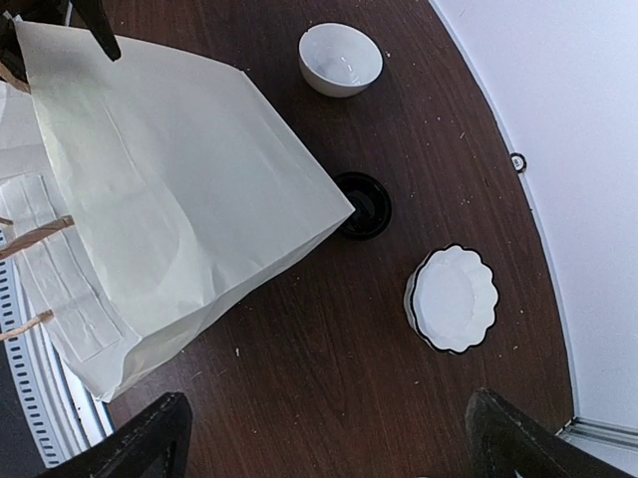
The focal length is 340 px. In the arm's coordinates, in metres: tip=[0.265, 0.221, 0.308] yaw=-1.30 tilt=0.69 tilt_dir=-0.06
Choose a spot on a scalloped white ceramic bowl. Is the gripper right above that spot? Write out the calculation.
Scalloped white ceramic bowl: pixel (451, 301)
Going straight down, the gripper lands at: (260, 343)
Offset right in the picture ≈ 0.249 m
Offset up in the picture ≈ 0.046 m
Picture right, in the arm's axes = (cos(yaw), sin(yaw)) = (cos(-1.30), sin(-1.30)) = (0.267, -0.964)
Picture up, in the arm's axes = (-sin(yaw), cos(yaw)) = (0.964, 0.267)
Move = offset right × picture right + offset up × picture up = 0.249 × (0.267, -0.964) + 0.046 × (0.964, 0.267) = (0.111, -0.228) m
Target = tip + move = (0.265, 0.221) + (0.111, -0.228) = (0.376, -0.007) m
Length of the move = √(0.111² + (-0.228)²) = 0.254 m
Lined up (within 0.02 m)? 0.254 ≥ 0.02, so no
